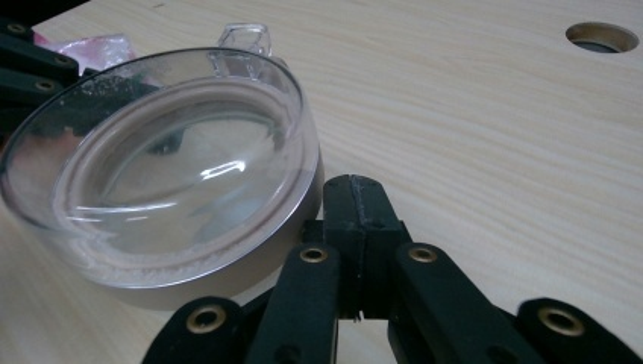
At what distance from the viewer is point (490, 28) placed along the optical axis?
11.66 inches

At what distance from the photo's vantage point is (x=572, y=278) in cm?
15.5

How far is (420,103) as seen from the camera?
0.792 feet

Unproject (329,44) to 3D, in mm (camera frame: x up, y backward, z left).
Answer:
(126, -304, -8)

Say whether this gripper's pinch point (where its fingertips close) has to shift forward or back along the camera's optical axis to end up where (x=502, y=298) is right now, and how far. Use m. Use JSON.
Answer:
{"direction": "forward", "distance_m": 0.040}

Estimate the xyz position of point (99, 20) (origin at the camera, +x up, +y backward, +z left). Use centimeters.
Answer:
(19.3, -39.2, 26.6)

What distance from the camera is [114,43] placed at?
24.9cm

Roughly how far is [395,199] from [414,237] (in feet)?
0.086

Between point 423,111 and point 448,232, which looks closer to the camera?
point 448,232

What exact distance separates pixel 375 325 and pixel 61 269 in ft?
0.580

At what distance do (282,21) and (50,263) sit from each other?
286 millimetres

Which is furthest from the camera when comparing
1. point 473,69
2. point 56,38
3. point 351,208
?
point 56,38

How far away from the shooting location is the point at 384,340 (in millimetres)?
146

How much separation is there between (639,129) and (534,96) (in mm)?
62

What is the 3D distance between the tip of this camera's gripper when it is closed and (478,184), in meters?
0.116

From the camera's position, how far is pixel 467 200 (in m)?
0.187

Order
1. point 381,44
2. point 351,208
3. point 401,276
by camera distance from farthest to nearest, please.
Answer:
point 381,44 > point 351,208 > point 401,276

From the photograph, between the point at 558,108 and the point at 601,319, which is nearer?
the point at 601,319

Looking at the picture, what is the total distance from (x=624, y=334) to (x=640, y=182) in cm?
9.2

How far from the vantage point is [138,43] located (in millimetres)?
345

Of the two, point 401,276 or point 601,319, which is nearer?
point 401,276

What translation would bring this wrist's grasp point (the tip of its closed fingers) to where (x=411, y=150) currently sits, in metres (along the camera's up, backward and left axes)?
(0.026, -0.102, -0.050)

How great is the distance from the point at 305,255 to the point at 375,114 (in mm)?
183

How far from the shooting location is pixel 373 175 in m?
0.205

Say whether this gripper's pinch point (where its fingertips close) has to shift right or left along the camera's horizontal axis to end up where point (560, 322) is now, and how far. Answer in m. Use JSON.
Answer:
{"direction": "right", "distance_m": 0.033}

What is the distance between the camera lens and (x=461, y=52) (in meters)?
0.277

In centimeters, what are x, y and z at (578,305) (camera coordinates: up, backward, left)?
(-5.6, -14.7, -11.6)
